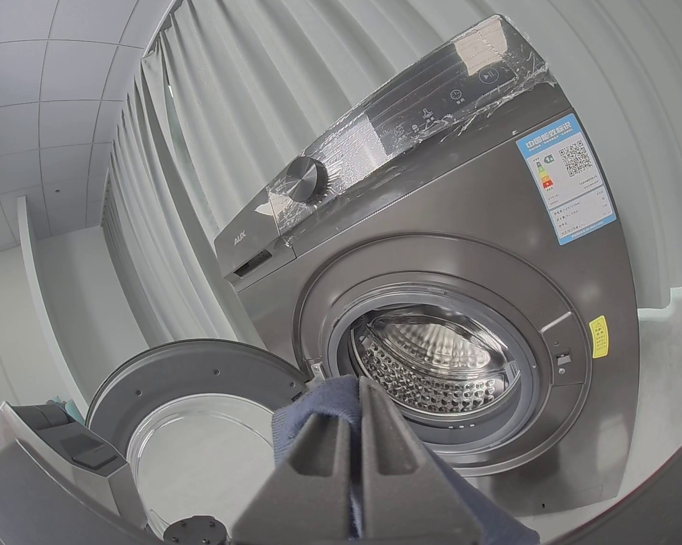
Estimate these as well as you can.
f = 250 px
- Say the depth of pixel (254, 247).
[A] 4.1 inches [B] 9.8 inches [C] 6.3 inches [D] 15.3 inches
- D
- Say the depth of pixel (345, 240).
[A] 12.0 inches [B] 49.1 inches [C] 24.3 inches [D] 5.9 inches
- A
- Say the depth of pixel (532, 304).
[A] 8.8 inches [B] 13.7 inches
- A
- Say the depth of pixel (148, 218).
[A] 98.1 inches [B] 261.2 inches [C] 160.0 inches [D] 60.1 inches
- D
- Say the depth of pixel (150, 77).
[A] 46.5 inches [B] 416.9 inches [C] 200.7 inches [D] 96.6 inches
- A
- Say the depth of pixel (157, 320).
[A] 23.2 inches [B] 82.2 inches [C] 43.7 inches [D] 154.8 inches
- B
